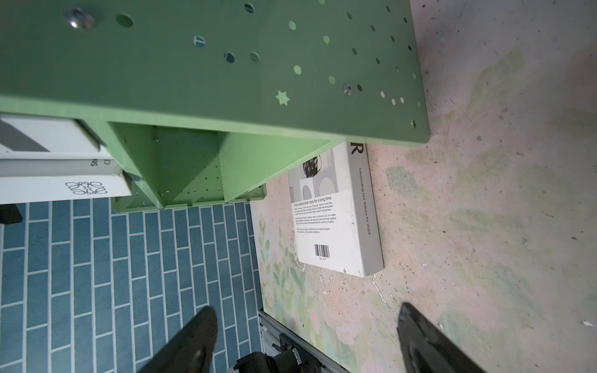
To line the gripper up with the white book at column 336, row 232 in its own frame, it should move 5.2 cm to the right and 9.7 cm down.
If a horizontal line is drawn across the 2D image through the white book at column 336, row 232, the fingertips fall below it.
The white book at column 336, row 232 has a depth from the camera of 30.9 cm.
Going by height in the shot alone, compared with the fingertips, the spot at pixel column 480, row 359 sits lower.
